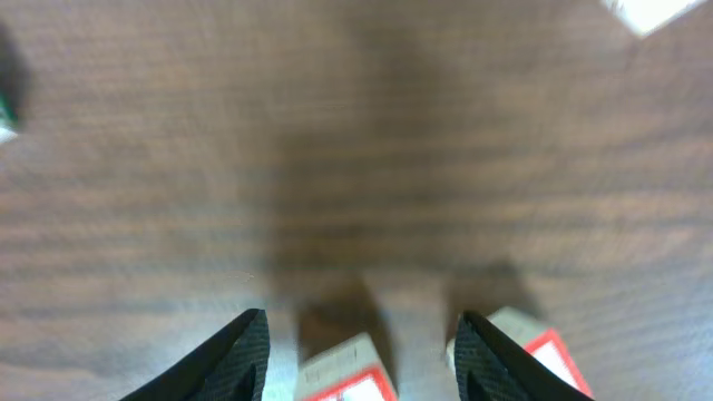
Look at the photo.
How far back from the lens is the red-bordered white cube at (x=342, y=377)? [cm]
Looks like 11 cm.

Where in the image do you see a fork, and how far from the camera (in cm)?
I don't see the fork anywhere in the frame.

